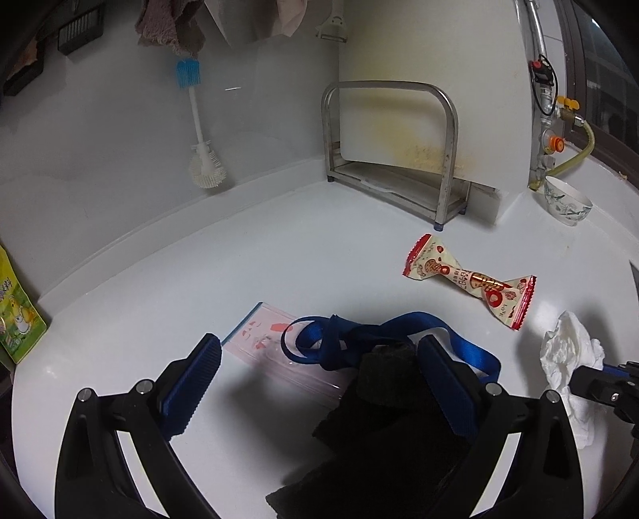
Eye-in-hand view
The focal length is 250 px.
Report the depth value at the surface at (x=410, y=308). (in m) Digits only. 0.188
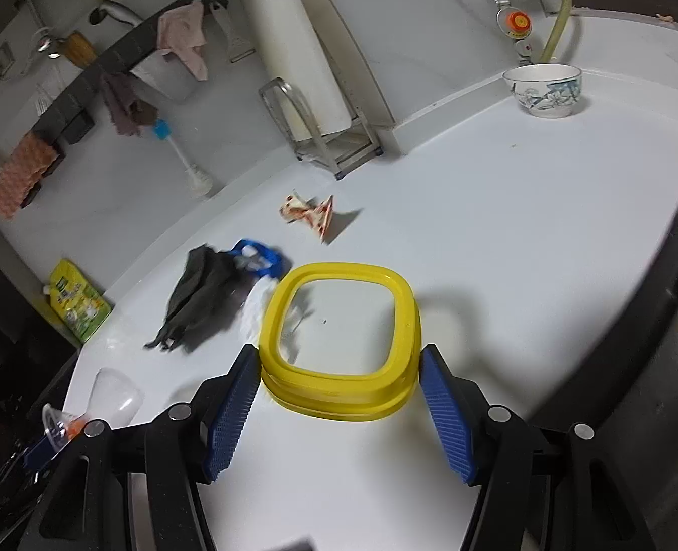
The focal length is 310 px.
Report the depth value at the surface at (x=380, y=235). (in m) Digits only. 0.281
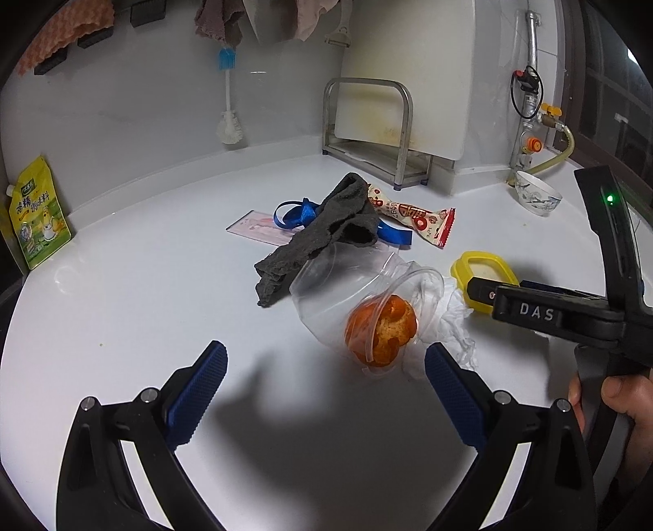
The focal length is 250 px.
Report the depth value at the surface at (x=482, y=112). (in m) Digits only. 0.300
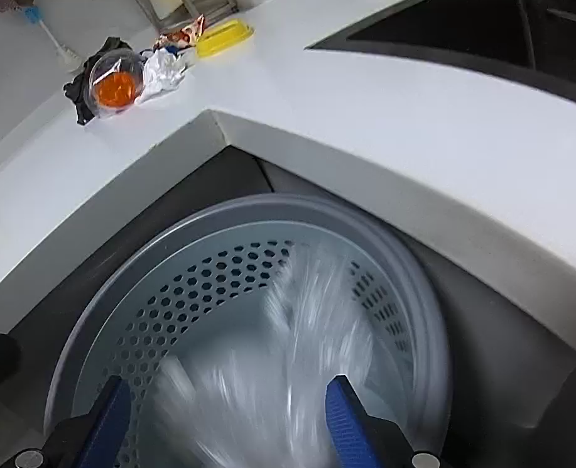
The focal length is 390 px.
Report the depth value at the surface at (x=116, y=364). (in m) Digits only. 0.280
